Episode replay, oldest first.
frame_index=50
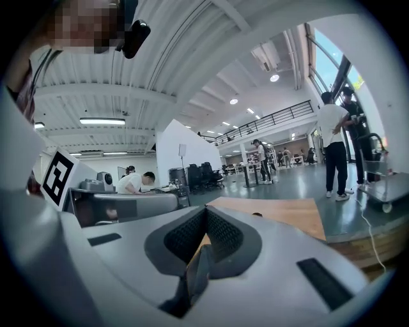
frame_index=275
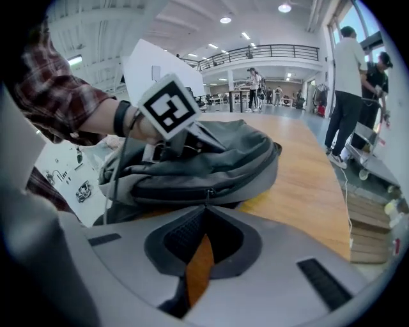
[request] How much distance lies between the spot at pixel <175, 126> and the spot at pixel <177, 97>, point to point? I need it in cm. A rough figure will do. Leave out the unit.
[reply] 4
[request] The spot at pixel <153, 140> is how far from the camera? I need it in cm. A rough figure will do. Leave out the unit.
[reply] 16
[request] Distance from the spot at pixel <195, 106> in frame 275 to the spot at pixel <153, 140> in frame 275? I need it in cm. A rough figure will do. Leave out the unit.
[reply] 10
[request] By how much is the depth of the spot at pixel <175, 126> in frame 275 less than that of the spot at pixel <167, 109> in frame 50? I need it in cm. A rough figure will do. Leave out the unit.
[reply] 213
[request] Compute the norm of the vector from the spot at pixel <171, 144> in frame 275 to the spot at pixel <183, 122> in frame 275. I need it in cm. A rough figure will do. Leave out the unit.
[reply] 4
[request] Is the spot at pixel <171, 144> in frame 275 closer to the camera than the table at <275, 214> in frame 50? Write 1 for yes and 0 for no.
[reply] 1
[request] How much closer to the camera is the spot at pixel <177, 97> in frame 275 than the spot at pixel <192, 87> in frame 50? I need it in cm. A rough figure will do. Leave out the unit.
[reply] 143
